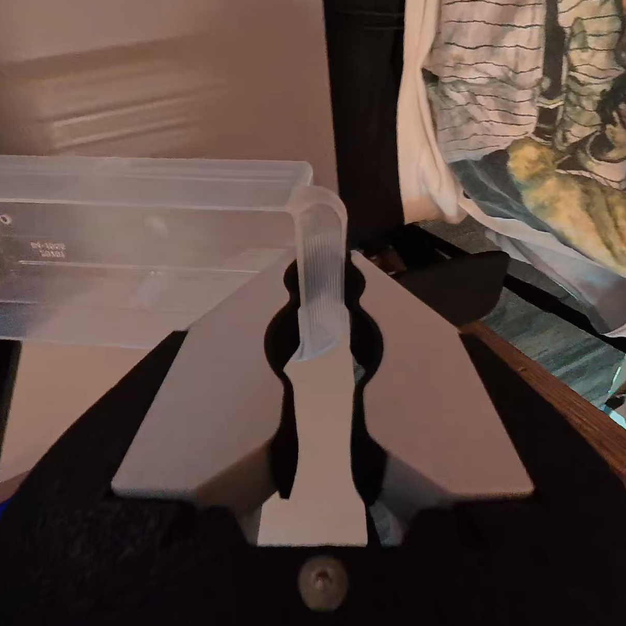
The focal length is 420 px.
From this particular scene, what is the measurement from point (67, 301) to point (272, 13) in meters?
0.192

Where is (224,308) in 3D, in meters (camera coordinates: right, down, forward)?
(-0.022, -0.002, 0.105)

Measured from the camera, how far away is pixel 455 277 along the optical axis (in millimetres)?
467

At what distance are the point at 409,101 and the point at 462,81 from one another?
1.86 inches

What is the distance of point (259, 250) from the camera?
16.5 cm

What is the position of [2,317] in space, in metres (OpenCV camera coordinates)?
(-0.119, 0.000, 0.165)

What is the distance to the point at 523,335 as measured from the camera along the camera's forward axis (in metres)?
2.018

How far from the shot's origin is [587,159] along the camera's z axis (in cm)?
28.3

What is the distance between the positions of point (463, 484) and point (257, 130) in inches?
9.80

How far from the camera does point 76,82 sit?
212 mm

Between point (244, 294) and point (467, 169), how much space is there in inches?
12.34

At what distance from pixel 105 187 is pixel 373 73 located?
0.268 m

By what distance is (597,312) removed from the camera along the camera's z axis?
1.890 ft

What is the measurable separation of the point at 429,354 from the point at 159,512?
0.058 meters

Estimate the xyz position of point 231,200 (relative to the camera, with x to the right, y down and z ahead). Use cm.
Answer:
(-2.3, -3.2, 11.6)

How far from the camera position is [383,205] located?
400mm

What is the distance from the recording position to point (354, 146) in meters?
0.342

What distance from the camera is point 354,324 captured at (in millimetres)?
106
